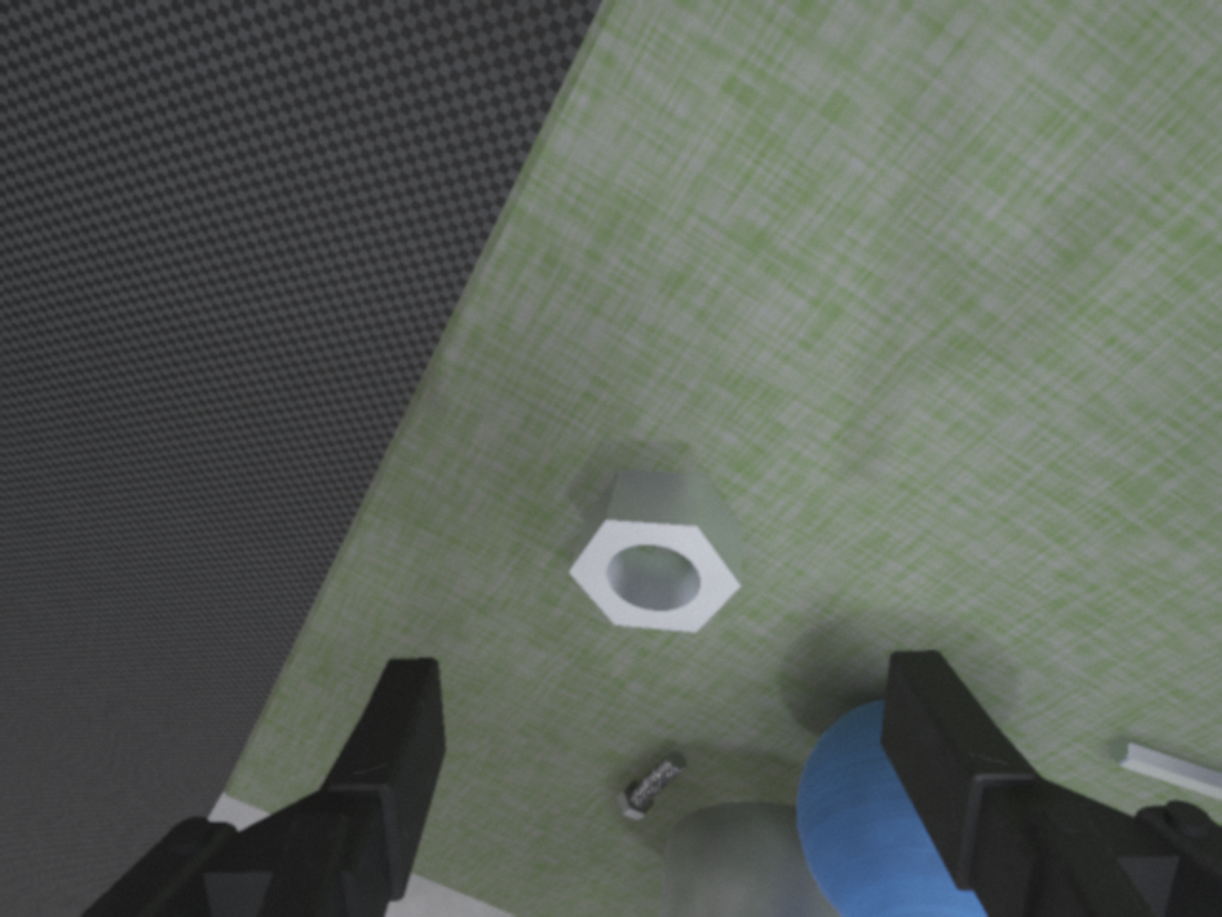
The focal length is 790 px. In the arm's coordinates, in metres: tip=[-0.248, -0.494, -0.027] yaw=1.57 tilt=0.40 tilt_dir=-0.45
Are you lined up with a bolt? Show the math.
Bolt: at (650, 784)
Spot straight below the gripper: (690, 507)
Error right in the image ≈ -0.006 m
Error up in the image ≈ -0.108 m
Image right, in the arm's axes = (cos(yaw), sin(yaw)) = (cos(1.57), sin(1.57)) = (0.001, 1.000)
Image up, in the arm's axes = (-sin(yaw), cos(yaw)) = (-1.000, 0.001)
Move = error right * image right + error up * image up = -0.006 * (0.001, 1.000) + (-0.108) * (-1.000, 0.001) = (0.108, -0.006) m
Goal = tip + move = (-0.248, -0.494) + (0.108, -0.006) = (-0.140, -0.500) m
Length of the move = sqrt(0.108^2 + (-0.006)^2) = 0.108 m
Lined up (within 0.02 m)? 0.108 >= 0.02, so no
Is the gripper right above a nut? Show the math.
Nut: at (652, 577)
Spot straight below the gripper: (690, 507)
Error right in the image ≈ -0.008 m
Error up in the image ≈ -0.017 m
Image right, in the arm's axes = (cos(yaw), sin(yaw)) = (cos(1.57), sin(1.57)) = (0.001, 1.000)
Image up, in the arm's axes = (-sin(yaw), cos(yaw)) = (-1.000, 0.001)
Move = error right * image right + error up * image up = -0.008 * (0.001, 1.000) + (-0.017) * (-1.000, 0.001) = (0.017, -0.008) m
Goal = tip + move = (-0.248, -0.494) + (0.017, -0.008) = (-0.231, -0.502) m
Length of the move = sqrt(0.017^2 + (-0.008)^2) = 0.019 m
Lined up (within 0.02 m)? 0.019 < 0.02, so yes
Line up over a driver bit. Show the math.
Driver bit: at (1167, 767)
Spot straight below the gripper: (690, 507)
Error right in the image ≈ 0.122 m
Error up in the image ≈ -0.063 m
Image right, in the arm's axes = (cos(yaw), sin(yaw)) = (cos(1.57), sin(1.57)) = (0.001, 1.000)
Image up, in the arm's axes = (-sin(yaw), cos(yaw)) = (-1.000, 0.001)
Move = error right * image right + error up * image up = 0.122 * (0.001, 1.000) + (-0.063) * (-1.000, 0.001) = (0.063, 0.122) m
Goal = tip + move = (-0.248, -0.494) + (0.063, 0.122) = (-0.185, -0.372) m
Length of the move = sqrt(0.063^2 + 0.122^2) = 0.137 m
Lined up before the move (within 0.02 m)? 0.137 >= 0.02, so no
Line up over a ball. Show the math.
Ball: at (869, 830)
Spot straight below the gripper: (690, 507)
Error right in the image ≈ 0.044 m
Error up in the image ≈ -0.048 m
Image right, in the arm's axes = (cos(yaw), sin(yaw)) = (cos(1.57), sin(1.57)) = (0.001, 1.000)
Image up, in the arm's axes = (-sin(yaw), cos(yaw)) = (-1.000, 0.001)
Move = error right * image right + error up * image up = 0.044 * (0.001, 1.000) + (-0.048) * (-1.000, 0.001) = (0.048, 0.044) m
Goal = tip + move = (-0.248, -0.494) + (0.048, 0.044) = (-0.200, -0.450) m
Length of the move = sqrt(0.048^2 + 0.044^2) = 0.065 m
Lined up before the move (within 0.02 m)? 0.065 >= 0.02, so no
